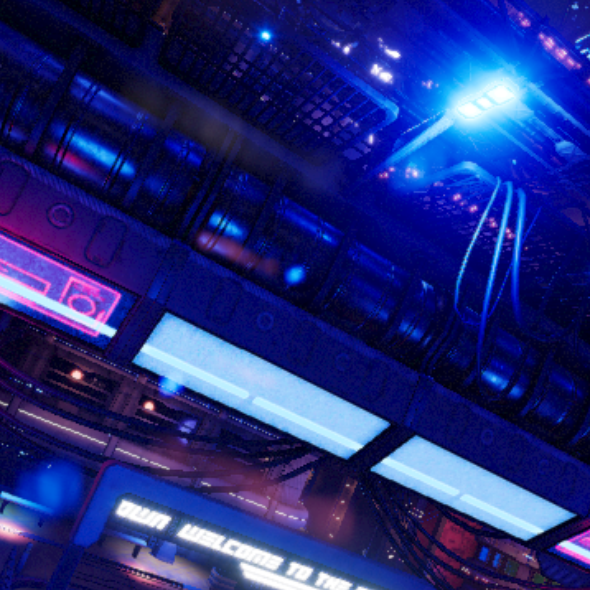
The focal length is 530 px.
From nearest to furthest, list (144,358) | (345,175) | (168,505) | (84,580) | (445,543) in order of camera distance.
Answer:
(168,505), (144,358), (345,175), (84,580), (445,543)

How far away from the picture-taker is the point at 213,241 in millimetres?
8570

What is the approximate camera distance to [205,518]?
6.42 m

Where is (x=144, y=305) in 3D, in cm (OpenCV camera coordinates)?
(-229, 17, 772)

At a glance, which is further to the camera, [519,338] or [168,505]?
[519,338]

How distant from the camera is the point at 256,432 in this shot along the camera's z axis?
29.3 m

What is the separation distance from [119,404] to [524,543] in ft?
67.5

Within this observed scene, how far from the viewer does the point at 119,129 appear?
7.75 metres

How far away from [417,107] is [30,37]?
67.6 ft

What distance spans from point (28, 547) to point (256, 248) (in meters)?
16.0

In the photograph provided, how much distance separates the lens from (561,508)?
11.2 m

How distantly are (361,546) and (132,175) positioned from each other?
159ft

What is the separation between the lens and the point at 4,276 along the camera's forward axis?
741 cm

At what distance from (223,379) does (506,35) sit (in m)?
14.9

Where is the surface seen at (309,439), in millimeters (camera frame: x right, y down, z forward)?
(221, 2700, 9745)

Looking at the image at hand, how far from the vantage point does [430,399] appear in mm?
9739

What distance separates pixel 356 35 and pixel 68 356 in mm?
20546

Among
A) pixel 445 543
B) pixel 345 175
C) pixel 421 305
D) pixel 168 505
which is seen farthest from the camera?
pixel 445 543

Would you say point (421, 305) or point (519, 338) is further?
point (519, 338)

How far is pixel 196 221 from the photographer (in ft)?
26.6

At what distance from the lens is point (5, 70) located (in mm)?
7123

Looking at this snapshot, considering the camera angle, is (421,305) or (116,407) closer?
(421,305)

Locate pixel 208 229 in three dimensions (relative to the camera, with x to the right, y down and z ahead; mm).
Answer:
(-1429, -1031, 8463)
